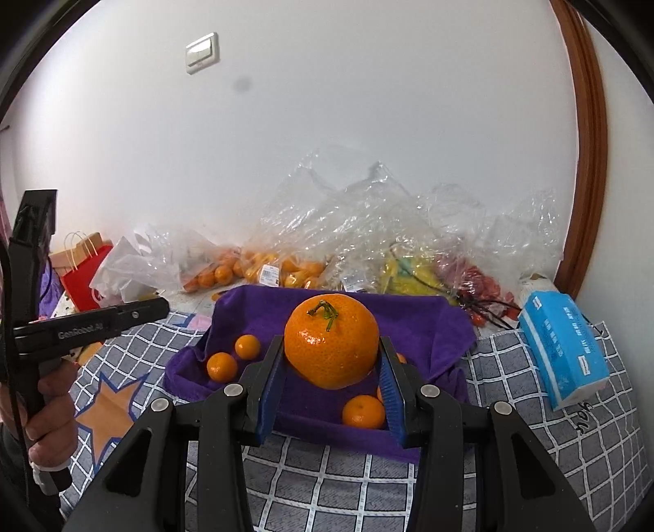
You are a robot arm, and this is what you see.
Input: Pulled directly away from the camera, would the large orange at column 330, row 333 lead the way ahead of the blue tissue pack? Return JSON.
Output: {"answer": "no"}
Input: Would a block dropped immediately to the image-left of the large orange at column 330, row 333 crowd the space between the large orange at column 330, row 333 and the blue tissue pack? Return JSON.
Output: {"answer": "no"}
Input: Turn this photo 90° to the right: does the large orange at column 330, row 333 end up above or below the blue tissue pack? Return JSON.
Output: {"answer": "above"}
Input: A rangefinder aimed at the blue tissue pack accidentally measured the large orange at column 330, row 333 instead. Is the resulting reading for the blue tissue pack too high or too low? Return JSON.
Output: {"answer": "too low"}
